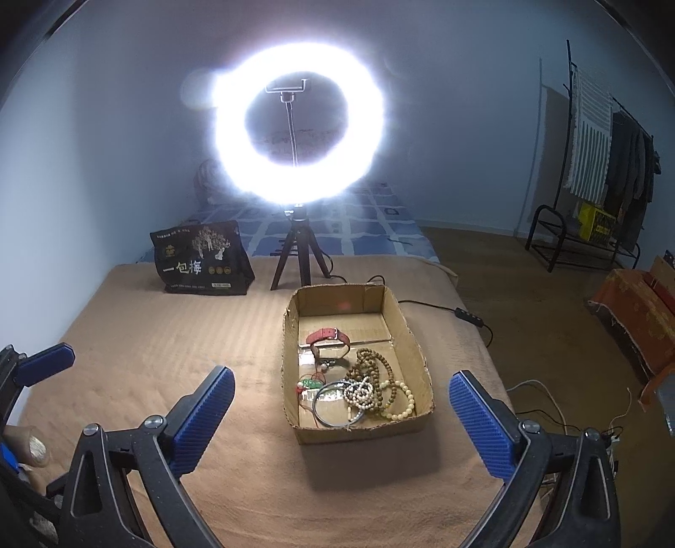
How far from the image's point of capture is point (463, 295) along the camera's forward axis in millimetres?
1130

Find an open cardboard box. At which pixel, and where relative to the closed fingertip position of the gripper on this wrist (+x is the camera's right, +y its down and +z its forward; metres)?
[400, 319], offset (0.094, 0.005, 0.271)

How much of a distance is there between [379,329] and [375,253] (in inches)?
12.60

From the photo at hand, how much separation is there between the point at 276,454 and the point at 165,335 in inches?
12.95

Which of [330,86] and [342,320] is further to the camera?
[342,320]

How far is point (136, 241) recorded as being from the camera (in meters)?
0.70

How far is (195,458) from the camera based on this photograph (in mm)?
68

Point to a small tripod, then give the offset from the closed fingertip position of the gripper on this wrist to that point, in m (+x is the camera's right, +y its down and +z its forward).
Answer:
(303, 242), offset (-0.067, -0.128, 0.334)

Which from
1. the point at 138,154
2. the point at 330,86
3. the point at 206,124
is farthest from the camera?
the point at 206,124

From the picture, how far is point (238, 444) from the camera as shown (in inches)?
10.84

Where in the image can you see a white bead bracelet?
[359, 393]

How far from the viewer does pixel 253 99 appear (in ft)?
1.06

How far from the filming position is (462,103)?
1236mm

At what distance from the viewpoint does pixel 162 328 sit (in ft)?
1.44

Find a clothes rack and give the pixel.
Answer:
(608, 159)

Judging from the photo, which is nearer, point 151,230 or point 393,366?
point 393,366

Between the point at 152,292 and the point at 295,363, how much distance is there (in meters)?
0.46

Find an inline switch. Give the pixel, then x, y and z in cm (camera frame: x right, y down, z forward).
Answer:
(463, 315), at (25.2, 4.5, 48.4)

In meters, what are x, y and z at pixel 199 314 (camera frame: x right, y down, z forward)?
(-0.291, 0.044, 0.480)

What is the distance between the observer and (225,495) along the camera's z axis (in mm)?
214

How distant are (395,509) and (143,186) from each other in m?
1.12

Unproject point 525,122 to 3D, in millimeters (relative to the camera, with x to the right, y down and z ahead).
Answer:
(1351, -1246, 1215)

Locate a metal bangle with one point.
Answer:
[334,406]
